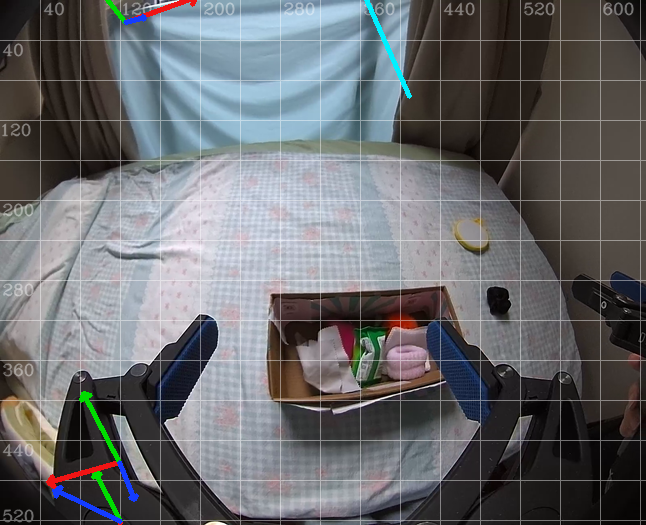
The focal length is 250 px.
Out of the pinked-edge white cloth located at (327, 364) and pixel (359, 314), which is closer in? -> pinked-edge white cloth located at (327, 364)
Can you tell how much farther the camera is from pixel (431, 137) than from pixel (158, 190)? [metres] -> 0.201
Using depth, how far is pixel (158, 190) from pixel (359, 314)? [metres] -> 0.726
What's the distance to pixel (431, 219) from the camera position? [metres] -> 0.654
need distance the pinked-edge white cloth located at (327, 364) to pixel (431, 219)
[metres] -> 0.488
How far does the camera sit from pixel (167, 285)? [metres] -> 0.494
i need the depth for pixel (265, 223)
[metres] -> 0.615
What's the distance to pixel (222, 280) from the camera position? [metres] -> 0.514
